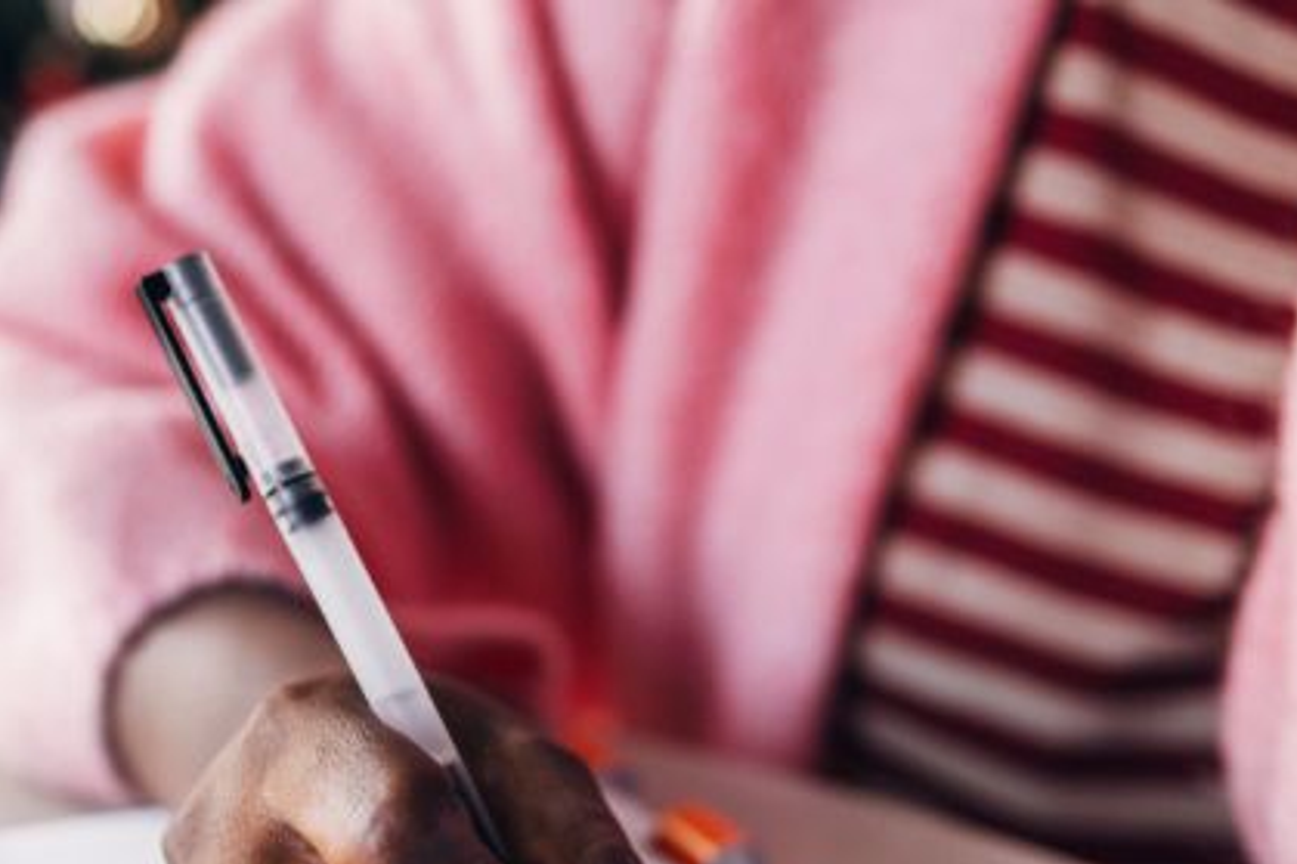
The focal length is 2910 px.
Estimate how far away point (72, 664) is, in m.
0.575
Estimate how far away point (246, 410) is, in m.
0.454
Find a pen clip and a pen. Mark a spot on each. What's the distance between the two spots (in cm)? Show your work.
Pen clip: at (193, 382), depth ≈ 46.1 cm
Pen: at (326, 562), depth ≈ 45.7 cm
Gap in the image plane ≈ 3.6 cm
Depth gap = 46.1 - 45.7 = 0.4 cm
Straight-line distance = √(gap in the image plane² + depth gap²) = √(3.6² + 0.4²) = 3.6 cm
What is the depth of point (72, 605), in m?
0.580
